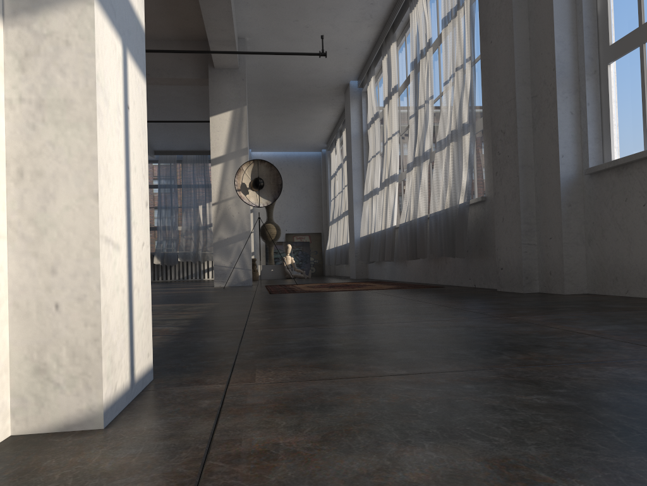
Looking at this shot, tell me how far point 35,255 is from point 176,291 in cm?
667

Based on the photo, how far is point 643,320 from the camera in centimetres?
214

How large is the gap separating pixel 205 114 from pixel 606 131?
11.0 m

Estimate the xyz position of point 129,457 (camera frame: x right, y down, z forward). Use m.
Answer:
(-0.28, 0.27, 0.73)

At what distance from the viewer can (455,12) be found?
597 centimetres

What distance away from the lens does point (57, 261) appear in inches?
34.3

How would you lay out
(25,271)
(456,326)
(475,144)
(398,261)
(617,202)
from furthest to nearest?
(398,261) → (475,144) → (617,202) → (456,326) → (25,271)

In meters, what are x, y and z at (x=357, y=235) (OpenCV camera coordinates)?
(0.20, -0.41, 11.29)

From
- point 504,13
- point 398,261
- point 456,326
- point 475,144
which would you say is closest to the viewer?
point 456,326

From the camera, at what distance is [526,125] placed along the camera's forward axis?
4.30 metres

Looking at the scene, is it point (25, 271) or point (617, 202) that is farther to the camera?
point (617, 202)

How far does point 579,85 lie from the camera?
13.0ft

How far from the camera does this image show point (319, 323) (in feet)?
8.06

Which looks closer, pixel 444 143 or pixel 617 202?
pixel 617 202

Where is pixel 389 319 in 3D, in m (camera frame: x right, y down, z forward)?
(0.19, 0.29, 2.49)

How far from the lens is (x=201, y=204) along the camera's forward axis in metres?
17.3

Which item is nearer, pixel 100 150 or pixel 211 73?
pixel 100 150

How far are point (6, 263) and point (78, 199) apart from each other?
14cm

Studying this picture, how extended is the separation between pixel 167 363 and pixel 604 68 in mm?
3616

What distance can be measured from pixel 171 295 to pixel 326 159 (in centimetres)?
1201

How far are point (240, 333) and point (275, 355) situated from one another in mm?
635

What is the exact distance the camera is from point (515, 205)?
4.36 metres

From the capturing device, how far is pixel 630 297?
3.39 meters
